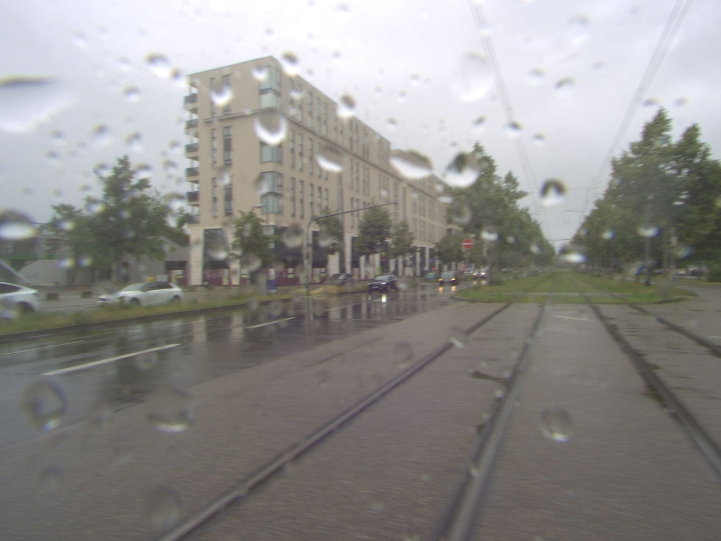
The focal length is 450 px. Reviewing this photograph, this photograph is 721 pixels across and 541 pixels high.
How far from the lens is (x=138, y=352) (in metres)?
9.16

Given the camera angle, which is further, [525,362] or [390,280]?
[390,280]

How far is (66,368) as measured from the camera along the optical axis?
7.74 meters

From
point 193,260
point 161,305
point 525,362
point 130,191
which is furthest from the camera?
point 193,260

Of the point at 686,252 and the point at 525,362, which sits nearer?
the point at 525,362

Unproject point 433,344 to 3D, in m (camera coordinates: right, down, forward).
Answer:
(1.44, 1.42, 8.96)

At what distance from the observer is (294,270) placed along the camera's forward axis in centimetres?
5613

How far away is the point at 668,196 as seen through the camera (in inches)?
1032

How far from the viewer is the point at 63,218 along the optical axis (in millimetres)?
73186

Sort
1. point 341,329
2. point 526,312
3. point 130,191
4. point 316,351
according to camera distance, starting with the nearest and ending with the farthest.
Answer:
point 316,351 < point 341,329 < point 526,312 < point 130,191

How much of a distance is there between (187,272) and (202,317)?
3956 centimetres

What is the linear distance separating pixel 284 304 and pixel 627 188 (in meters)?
22.4

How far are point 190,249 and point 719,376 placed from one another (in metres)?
57.9

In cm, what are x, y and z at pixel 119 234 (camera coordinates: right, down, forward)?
(-984, -142, 1872)

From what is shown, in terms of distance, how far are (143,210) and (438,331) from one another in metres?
13.7

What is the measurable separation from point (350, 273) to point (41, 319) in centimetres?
5683

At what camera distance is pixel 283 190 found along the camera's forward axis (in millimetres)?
54155

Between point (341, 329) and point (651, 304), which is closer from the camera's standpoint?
point (341, 329)

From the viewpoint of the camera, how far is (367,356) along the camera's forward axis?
7903mm

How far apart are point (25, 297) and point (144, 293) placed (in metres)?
6.08

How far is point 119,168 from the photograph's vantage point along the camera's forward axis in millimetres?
18696

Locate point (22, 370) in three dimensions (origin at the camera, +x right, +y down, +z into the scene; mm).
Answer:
(-5897, 1686, 8016)

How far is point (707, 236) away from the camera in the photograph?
161ft
